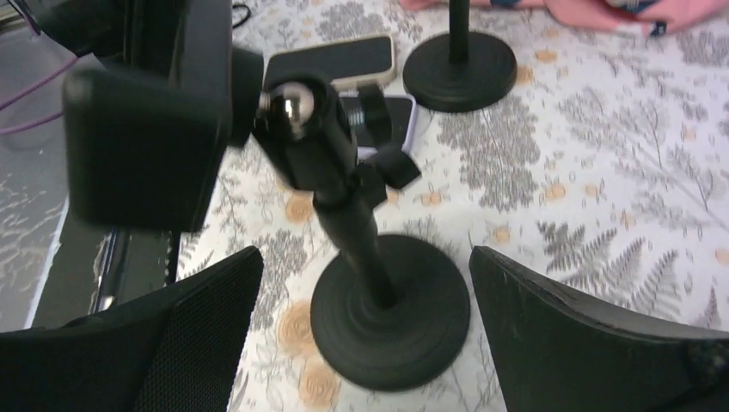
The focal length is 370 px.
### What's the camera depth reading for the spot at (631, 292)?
243 millimetres.

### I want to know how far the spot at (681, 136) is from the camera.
297 millimetres.

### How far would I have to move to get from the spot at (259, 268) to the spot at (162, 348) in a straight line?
68 millimetres.

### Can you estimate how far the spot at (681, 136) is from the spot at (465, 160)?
171 millimetres.

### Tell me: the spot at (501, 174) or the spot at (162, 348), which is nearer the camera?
The spot at (162, 348).

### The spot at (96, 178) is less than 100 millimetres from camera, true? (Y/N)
Y.

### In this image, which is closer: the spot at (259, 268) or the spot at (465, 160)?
The spot at (259, 268).

